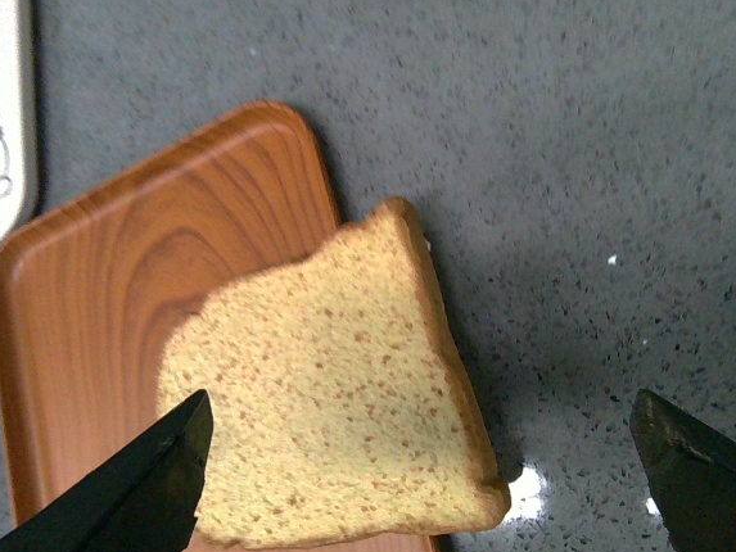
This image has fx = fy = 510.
Checking alignment with the tray near (100, 308): does the arm go left or right?
A. left
B. right
A
Project the fingertip-to-tray near (100, 308) vector onto the approach axis: how long is it?
A. 6.0 in
B. 11.3 in
C. 21.3 in
D. 40.2 in
A
